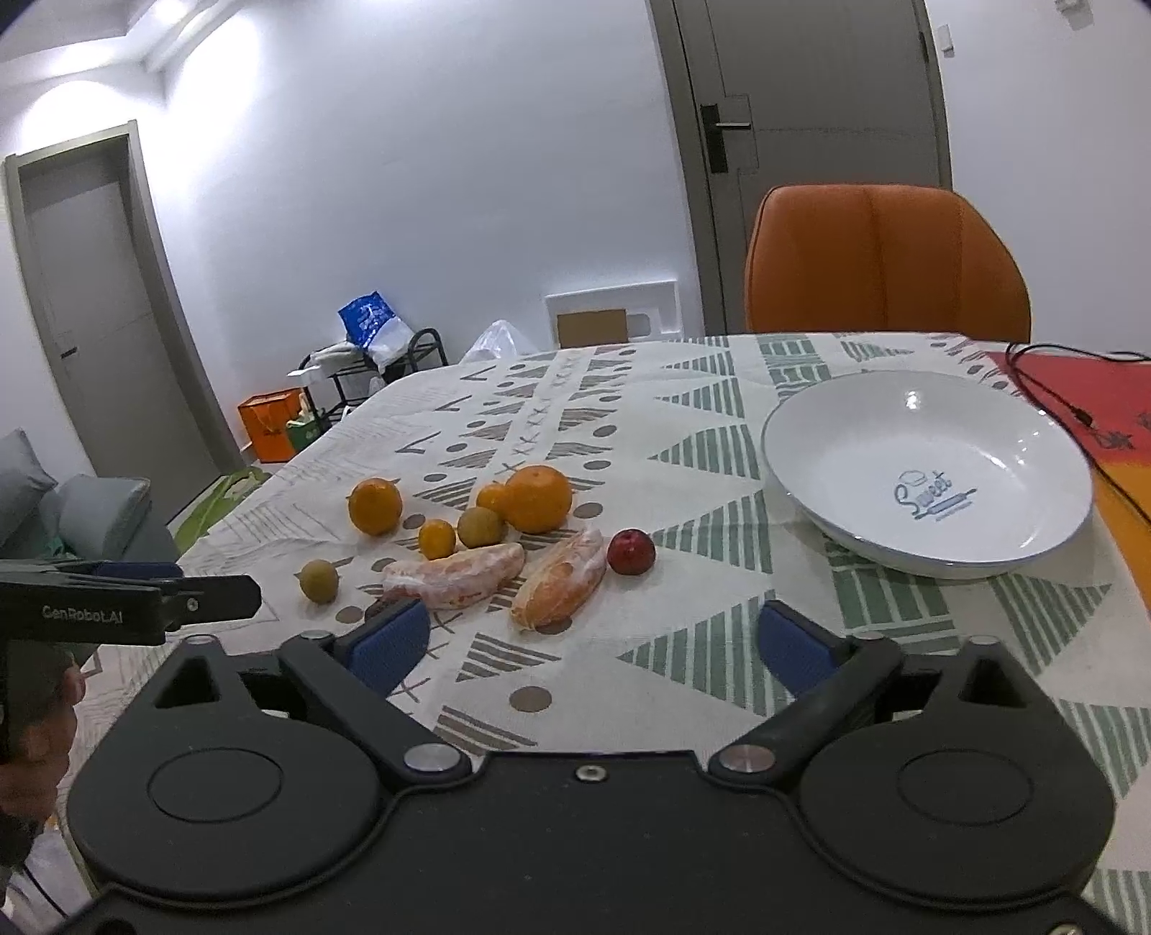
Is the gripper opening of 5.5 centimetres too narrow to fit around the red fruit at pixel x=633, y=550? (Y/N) N
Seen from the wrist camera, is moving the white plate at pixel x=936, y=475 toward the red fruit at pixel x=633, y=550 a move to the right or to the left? left
